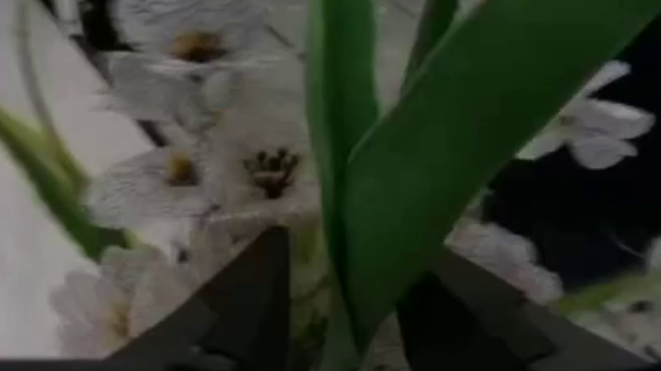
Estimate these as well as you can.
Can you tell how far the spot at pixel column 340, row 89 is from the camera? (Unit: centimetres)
The spot at pixel column 340, row 89 sits about 9.3 centimetres away.
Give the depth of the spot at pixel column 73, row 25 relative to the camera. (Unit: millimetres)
The depth is 682 millimetres.
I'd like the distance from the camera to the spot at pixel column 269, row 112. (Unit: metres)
Close to 0.114 metres.
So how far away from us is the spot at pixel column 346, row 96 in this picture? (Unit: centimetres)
Around 9.4 centimetres.
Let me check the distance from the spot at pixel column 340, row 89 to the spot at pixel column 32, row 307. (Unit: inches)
approx 14.8 inches
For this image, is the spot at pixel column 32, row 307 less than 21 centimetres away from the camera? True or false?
False
